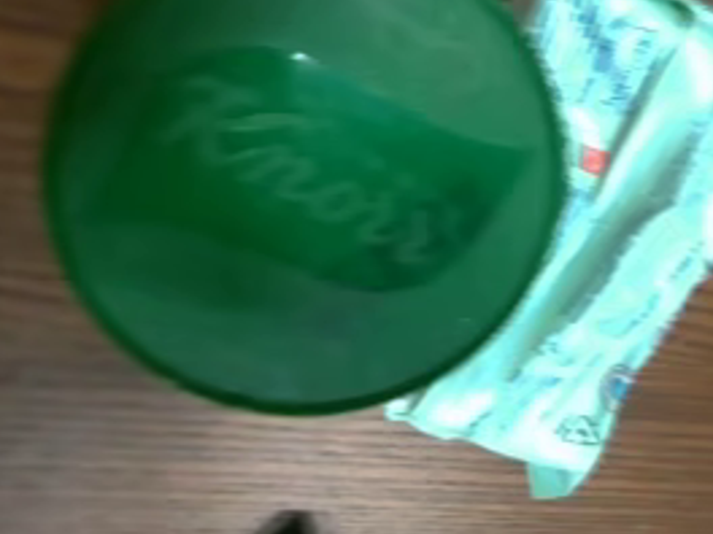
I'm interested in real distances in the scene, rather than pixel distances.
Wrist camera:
Straight-line distance, pixel (130, 6) to pixel (525, 508): 18.3 cm.
Between pixel (74, 138) and pixel (103, 427), the one lying at greater depth is pixel (103, 427).
From pixel (479, 233) to pixel (103, 427) it is 13.1 cm.
The estimated distance from pixel (74, 138) to pixel (347, 4) is 3.6 cm.
Given pixel (525, 508) and pixel (347, 4), the farther one from the lens is pixel (525, 508).
In camera coordinates, pixel (130, 6) has a depth of 10.5 cm.
